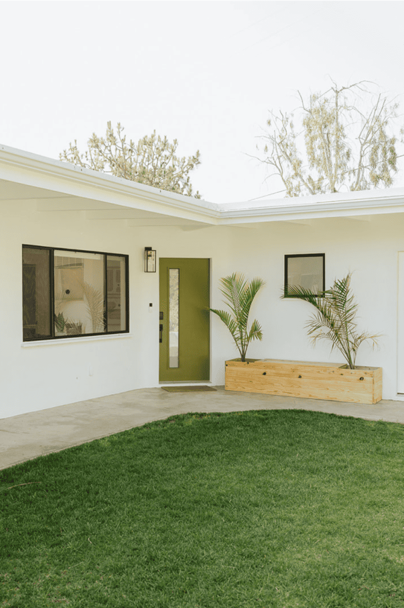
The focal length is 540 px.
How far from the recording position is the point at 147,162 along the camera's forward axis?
1989 centimetres

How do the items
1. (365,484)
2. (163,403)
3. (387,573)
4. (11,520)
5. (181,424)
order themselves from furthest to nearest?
(163,403) > (181,424) > (365,484) > (11,520) > (387,573)

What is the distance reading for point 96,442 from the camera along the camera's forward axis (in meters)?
5.25

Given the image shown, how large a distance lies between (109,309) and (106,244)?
97 centimetres

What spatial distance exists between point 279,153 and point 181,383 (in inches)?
528

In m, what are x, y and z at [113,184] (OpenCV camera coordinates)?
(-0.94, -1.26, 5.72)

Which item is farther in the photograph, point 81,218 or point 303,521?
point 81,218

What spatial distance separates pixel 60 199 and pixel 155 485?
334cm

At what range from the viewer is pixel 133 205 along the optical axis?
6.28 m

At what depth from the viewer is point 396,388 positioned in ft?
25.0

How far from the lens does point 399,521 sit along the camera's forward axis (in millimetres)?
3443

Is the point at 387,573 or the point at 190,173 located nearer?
the point at 387,573

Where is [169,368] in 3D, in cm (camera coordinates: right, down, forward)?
(-53, 108, 902)

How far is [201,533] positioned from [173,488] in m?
0.76

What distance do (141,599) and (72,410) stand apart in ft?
14.6

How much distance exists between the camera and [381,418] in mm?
6387

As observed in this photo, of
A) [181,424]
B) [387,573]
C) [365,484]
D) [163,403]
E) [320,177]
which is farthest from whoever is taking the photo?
[320,177]

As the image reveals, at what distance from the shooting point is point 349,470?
4430 mm

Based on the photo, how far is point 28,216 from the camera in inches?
265

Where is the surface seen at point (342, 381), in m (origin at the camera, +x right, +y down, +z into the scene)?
(1.92, 1.06, 7.43)

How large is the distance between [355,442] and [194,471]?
5.84 ft

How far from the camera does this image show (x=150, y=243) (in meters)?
8.73

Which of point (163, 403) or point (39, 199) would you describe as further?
point (163, 403)
